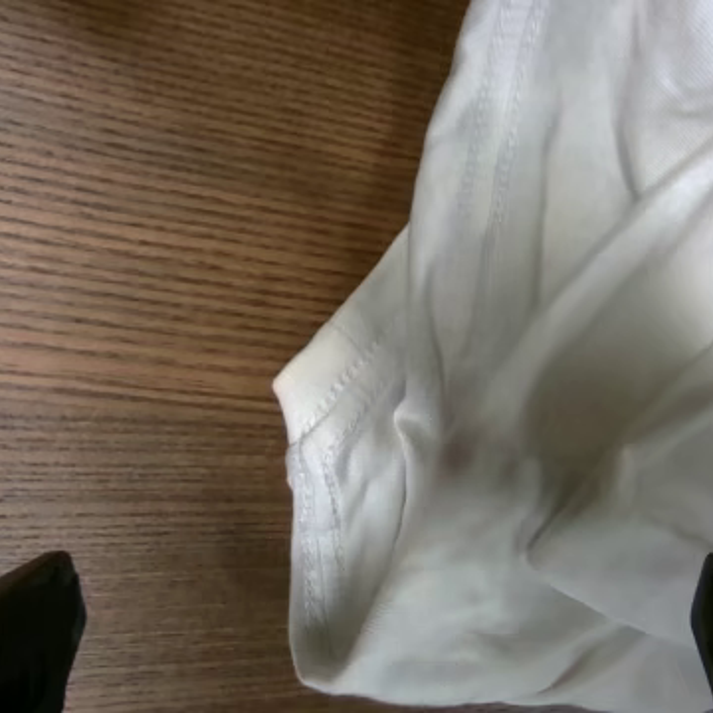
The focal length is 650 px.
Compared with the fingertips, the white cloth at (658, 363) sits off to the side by 60 millimeters to the right.
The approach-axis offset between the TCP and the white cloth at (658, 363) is 57 millimeters.
